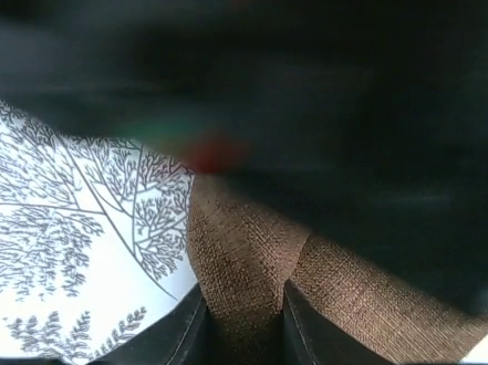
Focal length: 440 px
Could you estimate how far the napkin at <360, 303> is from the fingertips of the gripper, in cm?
4.1cm
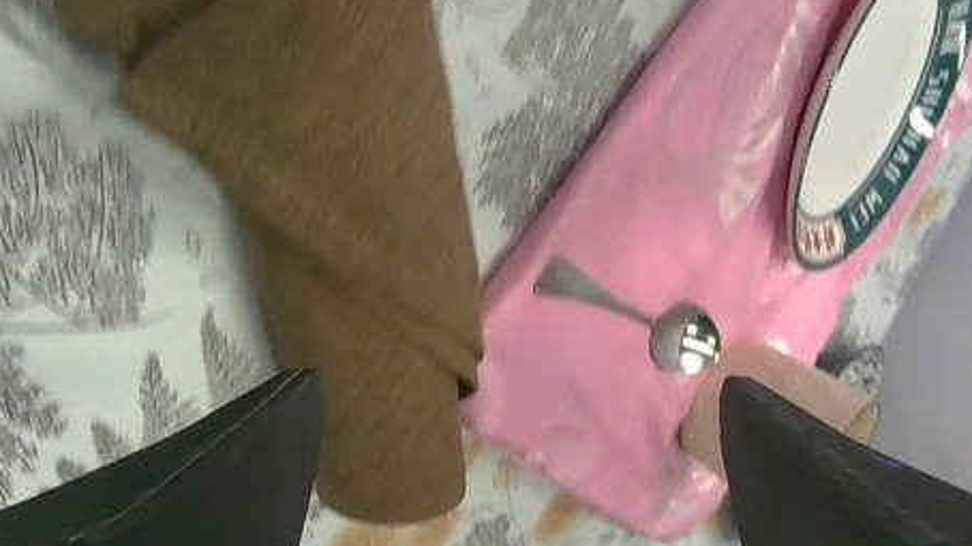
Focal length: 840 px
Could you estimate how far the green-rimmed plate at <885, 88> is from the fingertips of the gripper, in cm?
41.7cm
